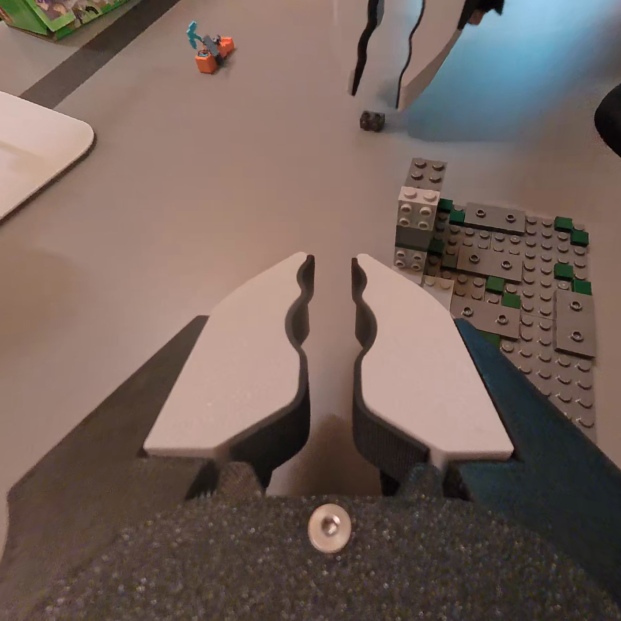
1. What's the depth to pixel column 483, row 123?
9.2 inches.
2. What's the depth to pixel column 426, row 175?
6.0 inches.
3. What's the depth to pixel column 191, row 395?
3.0 inches.
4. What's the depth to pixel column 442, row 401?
2.8 inches.
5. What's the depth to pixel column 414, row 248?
6.6 inches.
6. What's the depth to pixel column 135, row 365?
7.5 inches.
